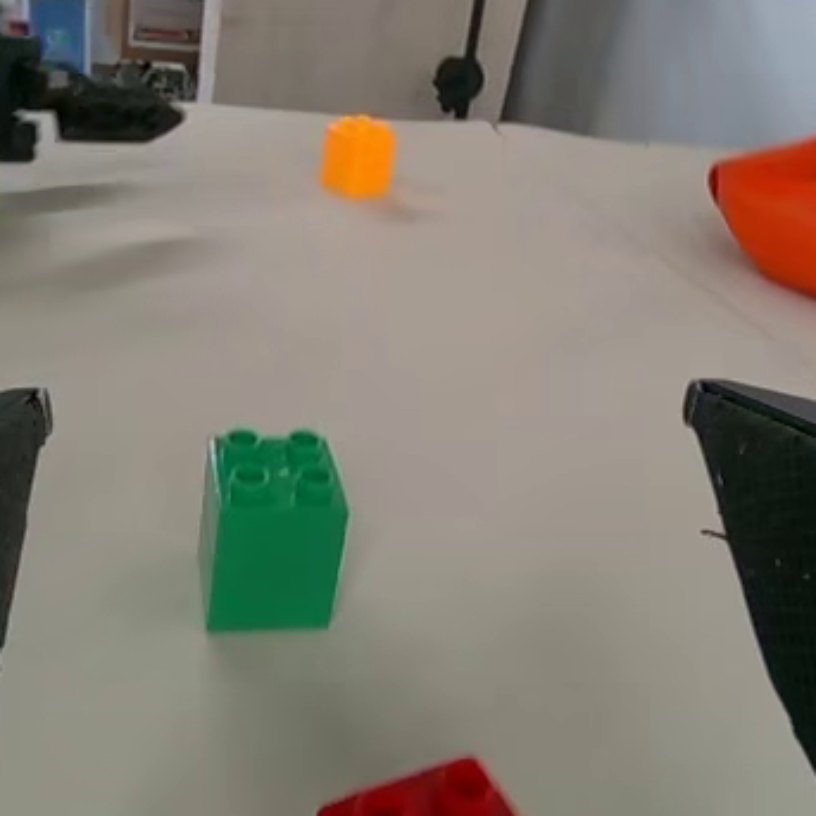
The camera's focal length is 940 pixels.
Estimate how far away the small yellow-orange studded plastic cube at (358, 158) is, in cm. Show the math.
True size ≈ 4.8 cm
Edge pixels: (358, 117), (358, 198)
Apparent size = 198 - 117 = 81 px
Distance from the camera = focal length * true size / apparent size = 940 * 4.8 / 81 = 55.7 cm
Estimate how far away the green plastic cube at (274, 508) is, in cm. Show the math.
True size ≈ 4.8 cm
Edge pixels: (274, 438), (274, 629)
Apparent size = 629 - 438 = 191 px
Distance from the camera = focal length * true size / apparent size = 940 * 4.8 / 191 = 23.6 cm
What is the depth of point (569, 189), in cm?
65.0
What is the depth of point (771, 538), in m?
0.087
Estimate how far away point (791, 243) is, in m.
0.514
